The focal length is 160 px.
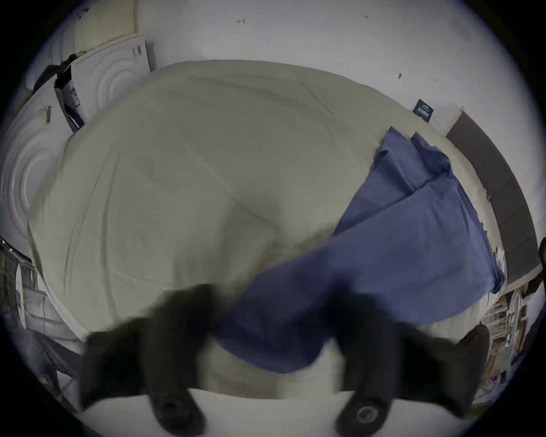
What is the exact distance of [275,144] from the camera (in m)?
0.175

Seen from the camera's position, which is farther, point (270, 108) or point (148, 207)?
point (270, 108)

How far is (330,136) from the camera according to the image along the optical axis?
0.199m

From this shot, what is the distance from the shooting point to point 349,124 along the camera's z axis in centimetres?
23.1

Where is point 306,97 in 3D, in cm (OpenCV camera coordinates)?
(6.8, -25.2, 26.8)

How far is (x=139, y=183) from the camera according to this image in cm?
13.4

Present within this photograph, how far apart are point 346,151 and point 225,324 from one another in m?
0.232

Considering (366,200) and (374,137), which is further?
(374,137)

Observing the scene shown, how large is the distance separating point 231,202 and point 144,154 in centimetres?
14.6

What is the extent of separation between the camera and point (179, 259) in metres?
0.109

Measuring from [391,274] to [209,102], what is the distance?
371mm

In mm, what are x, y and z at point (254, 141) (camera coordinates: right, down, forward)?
(-22, -91, 174)

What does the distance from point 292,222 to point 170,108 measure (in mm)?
301

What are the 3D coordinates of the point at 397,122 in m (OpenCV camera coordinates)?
(0.369, -0.287, 0.328)

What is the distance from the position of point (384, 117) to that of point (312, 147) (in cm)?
35.4

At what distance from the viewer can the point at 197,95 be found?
0.778ft

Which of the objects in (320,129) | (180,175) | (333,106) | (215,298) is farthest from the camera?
(333,106)

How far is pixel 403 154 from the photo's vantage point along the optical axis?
214 millimetres

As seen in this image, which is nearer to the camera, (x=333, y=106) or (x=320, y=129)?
(x=320, y=129)

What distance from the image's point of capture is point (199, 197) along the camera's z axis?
0.440ft

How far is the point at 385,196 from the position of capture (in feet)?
0.538

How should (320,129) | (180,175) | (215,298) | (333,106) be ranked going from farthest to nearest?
(333,106), (320,129), (180,175), (215,298)

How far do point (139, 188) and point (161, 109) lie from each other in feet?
0.679
